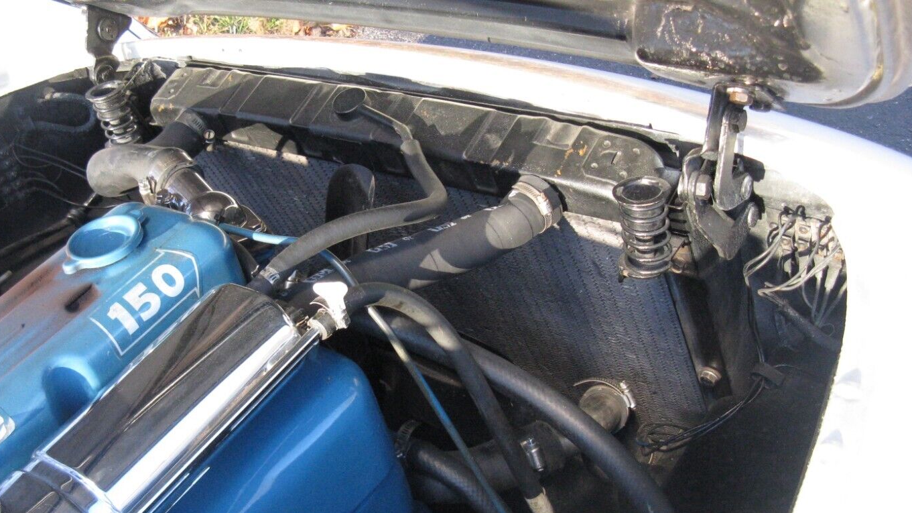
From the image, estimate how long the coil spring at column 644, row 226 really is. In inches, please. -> 3.7
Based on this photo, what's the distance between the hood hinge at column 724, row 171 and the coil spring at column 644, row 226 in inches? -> 3.4
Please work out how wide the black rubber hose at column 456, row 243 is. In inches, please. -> 2.1
